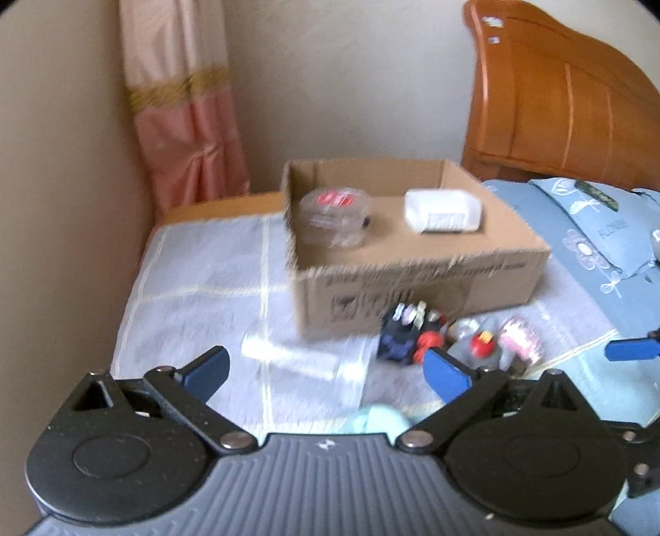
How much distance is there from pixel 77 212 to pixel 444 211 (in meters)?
0.58

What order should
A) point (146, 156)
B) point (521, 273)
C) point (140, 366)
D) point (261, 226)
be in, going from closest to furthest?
point (140, 366)
point (521, 273)
point (261, 226)
point (146, 156)

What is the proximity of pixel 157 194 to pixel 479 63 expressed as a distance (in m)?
0.95

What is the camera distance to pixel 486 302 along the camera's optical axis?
267 millimetres

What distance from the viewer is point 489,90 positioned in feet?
2.12

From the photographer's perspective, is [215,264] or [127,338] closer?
[127,338]

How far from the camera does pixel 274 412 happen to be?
21.1 centimetres

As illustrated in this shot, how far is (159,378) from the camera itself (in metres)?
0.08

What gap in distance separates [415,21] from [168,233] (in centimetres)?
90.0

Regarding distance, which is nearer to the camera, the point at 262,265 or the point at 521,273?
the point at 521,273

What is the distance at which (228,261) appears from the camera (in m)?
0.34

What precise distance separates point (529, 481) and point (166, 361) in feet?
0.88

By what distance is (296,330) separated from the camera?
0.25 m

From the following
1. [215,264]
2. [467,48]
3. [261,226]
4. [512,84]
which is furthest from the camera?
[467,48]

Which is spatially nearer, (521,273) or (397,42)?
(521,273)

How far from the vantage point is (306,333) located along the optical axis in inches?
9.80

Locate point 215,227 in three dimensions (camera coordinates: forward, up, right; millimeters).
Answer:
(393, 65, -149)

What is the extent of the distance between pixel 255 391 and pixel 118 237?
0.53 metres

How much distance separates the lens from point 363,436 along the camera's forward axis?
0.06 meters

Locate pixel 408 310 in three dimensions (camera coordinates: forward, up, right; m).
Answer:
(0.226, -0.026, 0.063)

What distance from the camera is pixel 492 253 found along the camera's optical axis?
22.6cm

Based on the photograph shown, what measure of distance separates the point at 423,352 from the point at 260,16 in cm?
93.9

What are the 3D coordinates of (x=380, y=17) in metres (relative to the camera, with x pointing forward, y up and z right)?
(0.652, 0.758, 0.161)
